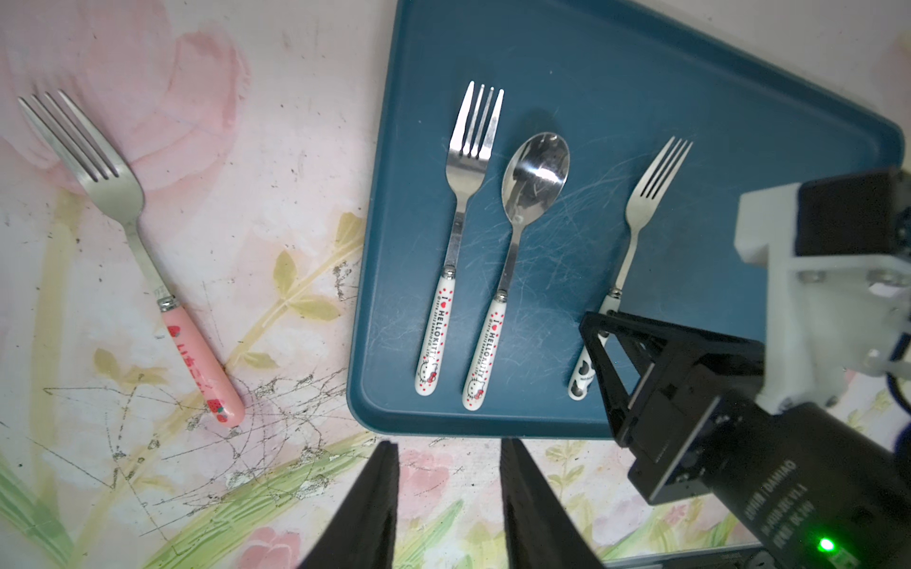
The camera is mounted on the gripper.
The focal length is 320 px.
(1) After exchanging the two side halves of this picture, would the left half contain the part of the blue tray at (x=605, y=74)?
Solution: yes
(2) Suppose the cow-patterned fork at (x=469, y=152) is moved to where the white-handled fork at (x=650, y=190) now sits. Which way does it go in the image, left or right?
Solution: right
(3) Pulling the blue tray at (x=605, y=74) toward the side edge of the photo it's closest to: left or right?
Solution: right
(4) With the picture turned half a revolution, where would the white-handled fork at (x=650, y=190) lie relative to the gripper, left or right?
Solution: left
